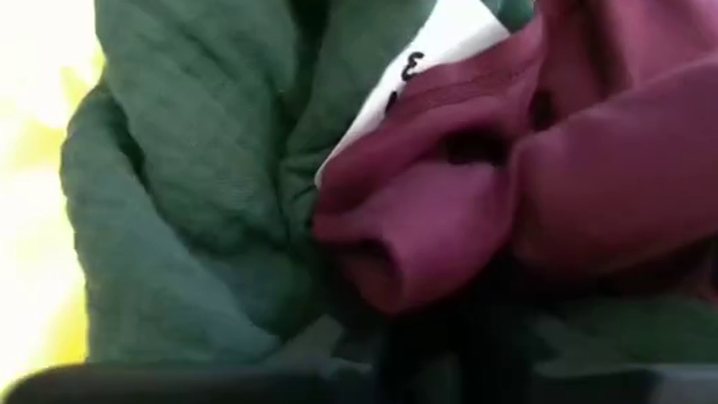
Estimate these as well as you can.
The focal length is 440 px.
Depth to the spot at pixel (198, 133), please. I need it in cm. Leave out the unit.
9.3

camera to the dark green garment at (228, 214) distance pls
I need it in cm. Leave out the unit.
9.3

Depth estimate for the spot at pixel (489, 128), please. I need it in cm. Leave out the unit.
9.3

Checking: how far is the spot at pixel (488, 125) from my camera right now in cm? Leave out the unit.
9.3

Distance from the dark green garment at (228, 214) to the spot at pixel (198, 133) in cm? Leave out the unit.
1.8

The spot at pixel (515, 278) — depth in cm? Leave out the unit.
8.9

